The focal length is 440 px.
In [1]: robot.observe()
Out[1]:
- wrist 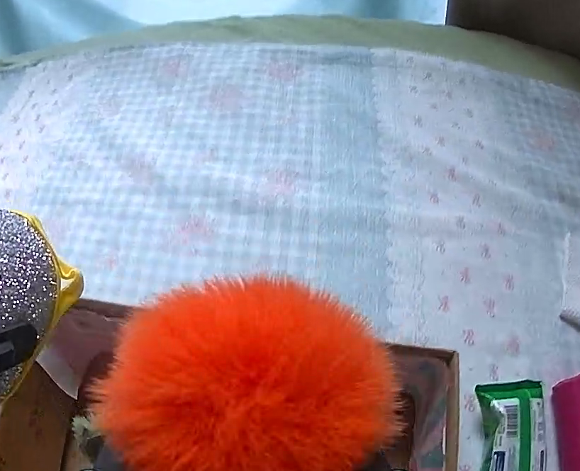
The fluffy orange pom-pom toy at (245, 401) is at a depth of 0.071 metres.
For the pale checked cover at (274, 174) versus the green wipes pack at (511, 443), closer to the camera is the green wipes pack.
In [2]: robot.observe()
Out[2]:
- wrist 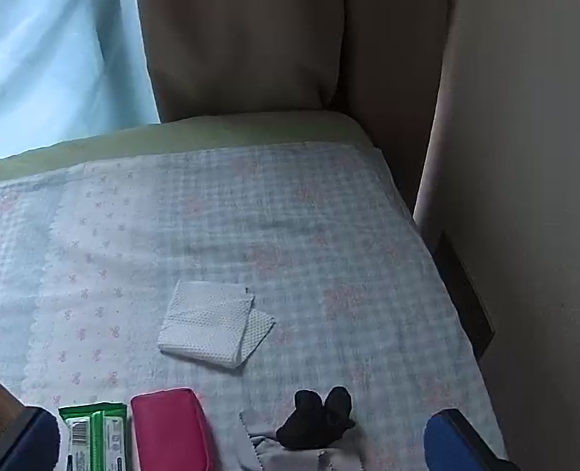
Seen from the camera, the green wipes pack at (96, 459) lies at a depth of 0.357 metres.
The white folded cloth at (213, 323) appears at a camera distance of 0.487 metres.
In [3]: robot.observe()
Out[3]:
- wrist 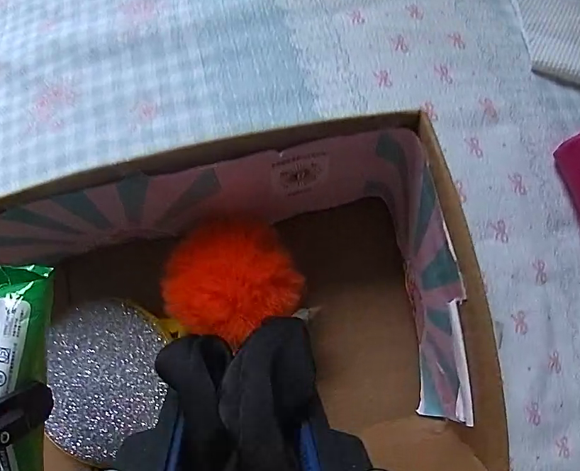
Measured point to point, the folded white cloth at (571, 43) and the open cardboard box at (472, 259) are 0.277 metres apart.
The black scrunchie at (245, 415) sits 0.093 metres from the camera.
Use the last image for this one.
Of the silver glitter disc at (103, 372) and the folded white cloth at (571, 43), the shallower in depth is the silver glitter disc.
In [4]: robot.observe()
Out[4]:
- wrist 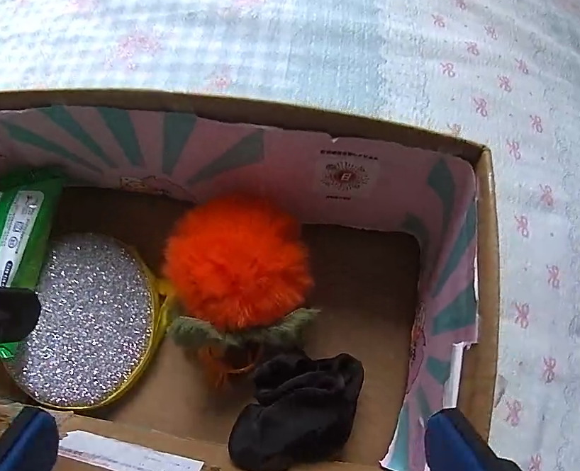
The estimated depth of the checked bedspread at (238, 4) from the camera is 0.340 metres.
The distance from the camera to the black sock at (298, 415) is 0.180 metres.
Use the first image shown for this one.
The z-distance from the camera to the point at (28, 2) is 0.839 metres.
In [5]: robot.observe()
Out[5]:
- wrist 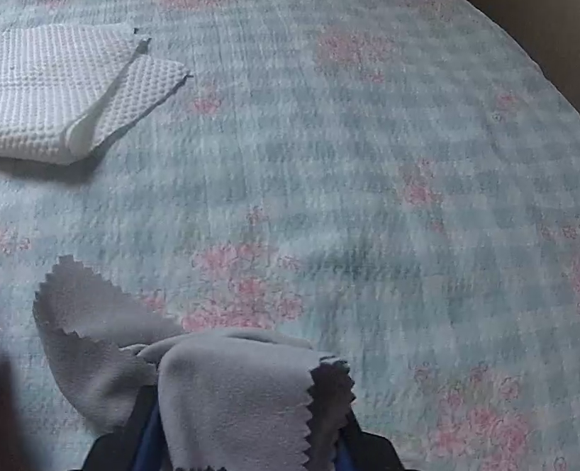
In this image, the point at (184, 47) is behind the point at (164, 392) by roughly 0.115 metres.
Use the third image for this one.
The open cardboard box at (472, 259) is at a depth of 0.167 metres.
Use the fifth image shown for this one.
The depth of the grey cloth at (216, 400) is 0.092 metres.
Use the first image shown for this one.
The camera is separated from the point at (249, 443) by 0.068 metres.
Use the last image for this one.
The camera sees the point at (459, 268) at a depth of 0.154 metres.
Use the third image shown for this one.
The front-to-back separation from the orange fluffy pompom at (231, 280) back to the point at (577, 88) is 0.079 metres.
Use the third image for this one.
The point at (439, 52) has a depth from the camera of 0.301 metres.
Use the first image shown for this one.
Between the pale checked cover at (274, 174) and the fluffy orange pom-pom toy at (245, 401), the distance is 0.418 metres.
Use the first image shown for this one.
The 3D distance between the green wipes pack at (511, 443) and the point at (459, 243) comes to 0.203 metres.
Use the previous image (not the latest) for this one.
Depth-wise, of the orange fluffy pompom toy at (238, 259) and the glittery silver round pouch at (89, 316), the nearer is the orange fluffy pompom toy.
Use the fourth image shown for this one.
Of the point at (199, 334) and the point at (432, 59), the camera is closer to the point at (199, 334).
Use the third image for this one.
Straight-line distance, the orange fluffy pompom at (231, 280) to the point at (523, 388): 0.198 metres.
